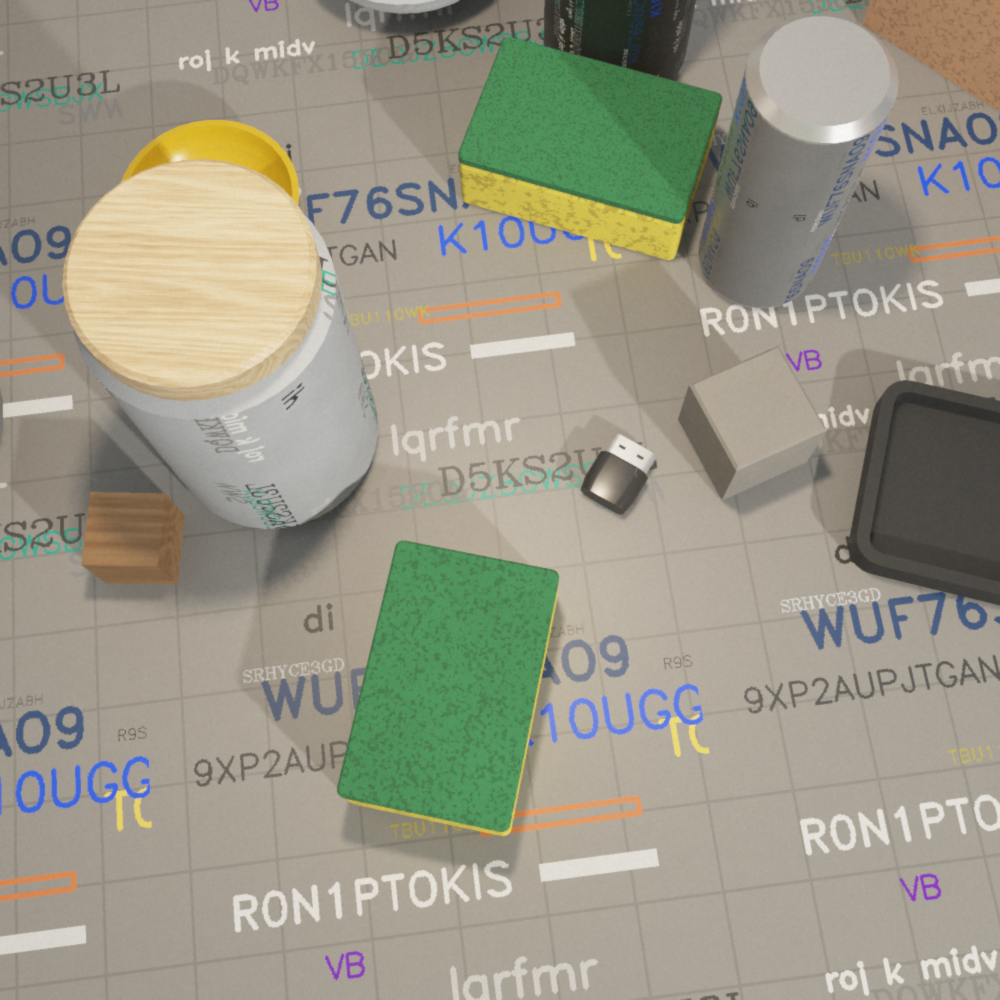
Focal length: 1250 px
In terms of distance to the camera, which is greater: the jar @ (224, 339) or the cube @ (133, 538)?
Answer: The cube.
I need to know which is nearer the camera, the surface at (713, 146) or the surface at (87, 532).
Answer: The surface at (87, 532).
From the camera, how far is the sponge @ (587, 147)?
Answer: 535 mm.
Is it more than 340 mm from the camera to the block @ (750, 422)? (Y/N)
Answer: Y.
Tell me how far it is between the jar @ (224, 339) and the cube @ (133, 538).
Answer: 139 mm.
